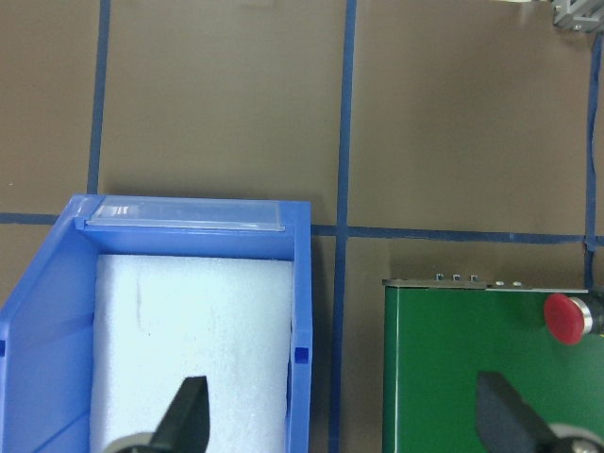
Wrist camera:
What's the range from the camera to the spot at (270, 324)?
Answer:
about 38.5 cm
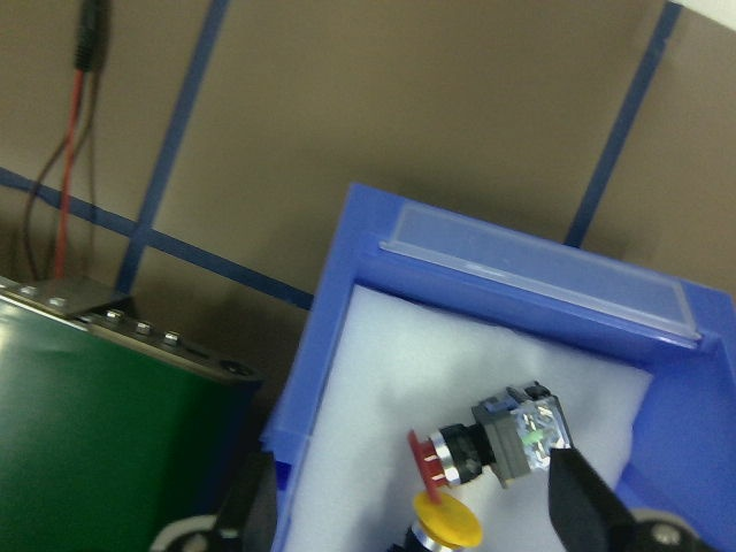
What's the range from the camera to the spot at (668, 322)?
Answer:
about 25.3 cm
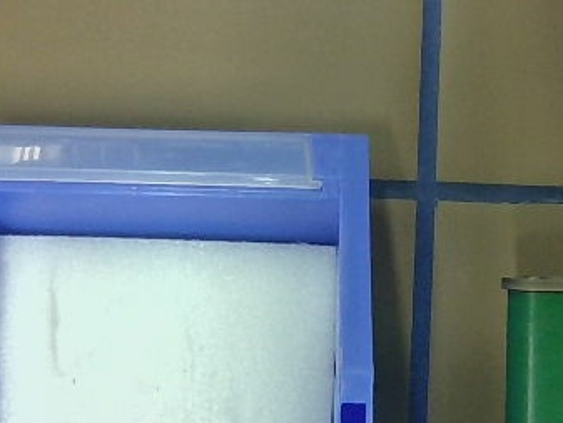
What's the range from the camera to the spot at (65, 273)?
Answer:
about 38.1 cm
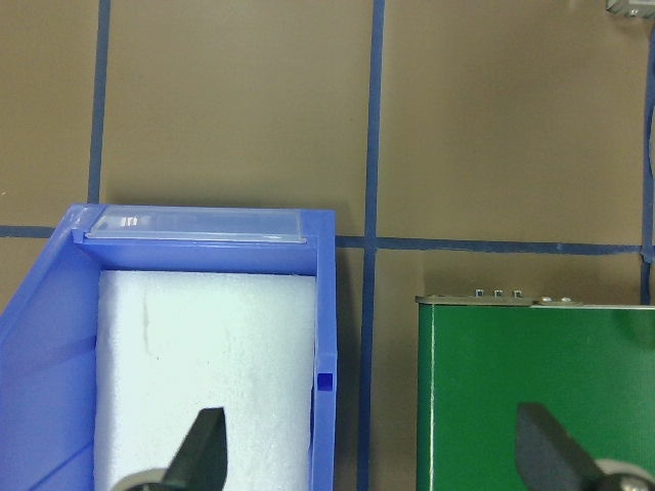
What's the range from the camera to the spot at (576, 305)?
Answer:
about 34.9 cm
